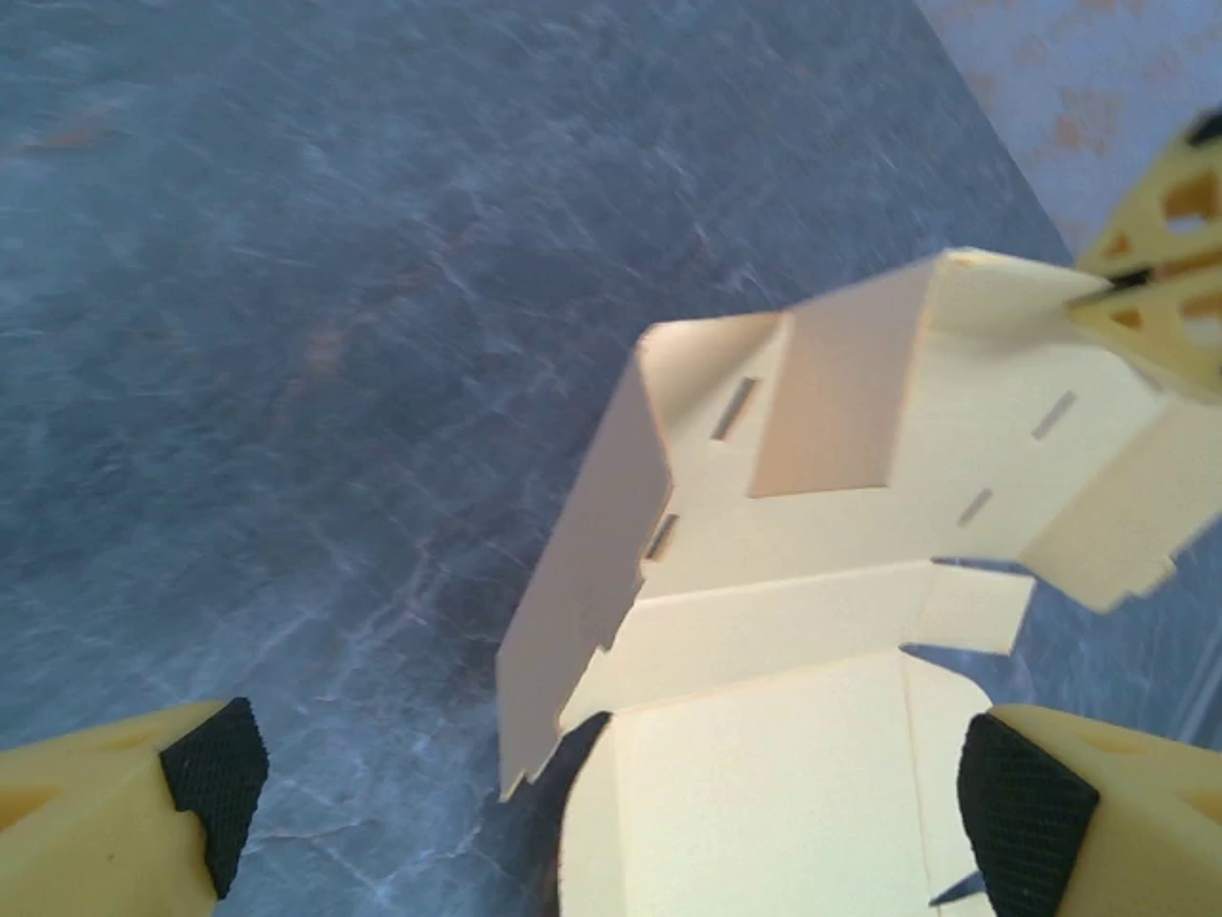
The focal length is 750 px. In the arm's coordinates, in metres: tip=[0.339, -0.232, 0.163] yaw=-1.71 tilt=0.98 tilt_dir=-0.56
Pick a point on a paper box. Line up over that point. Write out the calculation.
Paper box: at (736, 577)
Spot straight below the gripper: (343, 766)
Error right in the picture ≈ 0.104 m
Error up in the picture ≈ 0.056 m
Picture right, in the arm's axes = (cos(yaw), sin(yaw)) = (cos(-1.71), sin(-1.71)) = (-0.139, -0.990)
Picture up, in the arm's axes = (-sin(yaw), cos(yaw)) = (0.990, -0.139)
Move = error right · picture right + error up · picture up = 0.104 · (-0.139, -0.990) + 0.056 · (0.990, -0.139) = (0.041, -0.111) m
New position = tip + move = (0.339, -0.232) + (0.041, -0.111) = (0.380, -0.343) m
Distance to move = √(0.041² + (-0.111)²) = 0.118 m
Lined up before the move (within 0.02 m)? 0.118 ≥ 0.02, so no
